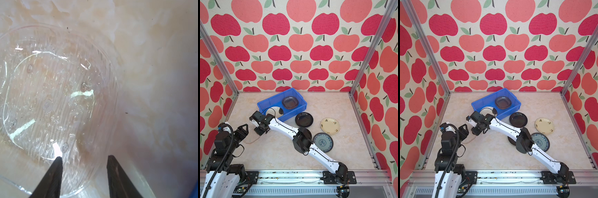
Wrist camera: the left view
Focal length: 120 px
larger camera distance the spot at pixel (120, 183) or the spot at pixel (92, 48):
spot at pixel (92, 48)
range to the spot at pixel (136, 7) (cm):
11.9
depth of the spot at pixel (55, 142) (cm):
12.2
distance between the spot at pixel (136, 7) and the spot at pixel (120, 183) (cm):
14.2
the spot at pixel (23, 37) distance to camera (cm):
12.6
